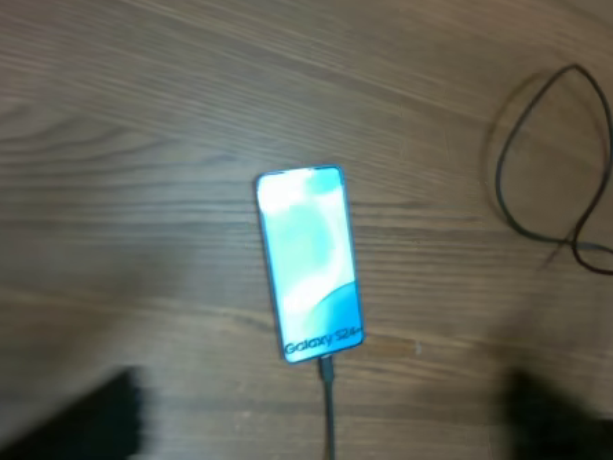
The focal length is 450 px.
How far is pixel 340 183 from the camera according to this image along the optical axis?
0.380 metres

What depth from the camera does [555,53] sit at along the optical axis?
1.588 ft

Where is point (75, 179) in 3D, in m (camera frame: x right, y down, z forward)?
(-0.162, -0.035, 0.315)

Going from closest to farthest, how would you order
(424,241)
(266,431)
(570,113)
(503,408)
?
(503,408), (266,431), (424,241), (570,113)

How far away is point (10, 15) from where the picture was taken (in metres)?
0.300

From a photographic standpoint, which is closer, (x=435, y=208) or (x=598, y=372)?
(x=435, y=208)

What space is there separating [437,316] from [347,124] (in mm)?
202

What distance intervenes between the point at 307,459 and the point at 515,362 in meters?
0.245

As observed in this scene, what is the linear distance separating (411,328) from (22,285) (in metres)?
0.319

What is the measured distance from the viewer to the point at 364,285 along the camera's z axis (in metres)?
0.402

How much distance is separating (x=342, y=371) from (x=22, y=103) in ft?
1.051

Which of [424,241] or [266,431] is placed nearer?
[266,431]

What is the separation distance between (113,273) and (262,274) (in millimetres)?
112

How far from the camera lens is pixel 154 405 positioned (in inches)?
13.31

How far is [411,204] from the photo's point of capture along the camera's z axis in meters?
0.418

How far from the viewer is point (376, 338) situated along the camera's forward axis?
1.338 ft

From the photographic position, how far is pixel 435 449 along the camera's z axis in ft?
1.428

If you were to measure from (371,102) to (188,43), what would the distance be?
6.37 inches

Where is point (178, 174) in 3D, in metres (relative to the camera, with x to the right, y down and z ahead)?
(-0.097, -0.042, 0.341)

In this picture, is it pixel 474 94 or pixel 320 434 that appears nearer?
pixel 320 434

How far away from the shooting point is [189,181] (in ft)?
1.129

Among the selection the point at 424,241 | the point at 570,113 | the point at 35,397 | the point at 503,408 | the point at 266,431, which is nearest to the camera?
the point at 503,408

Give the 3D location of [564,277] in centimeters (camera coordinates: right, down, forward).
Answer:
(28.9, 5.3, 49.5)
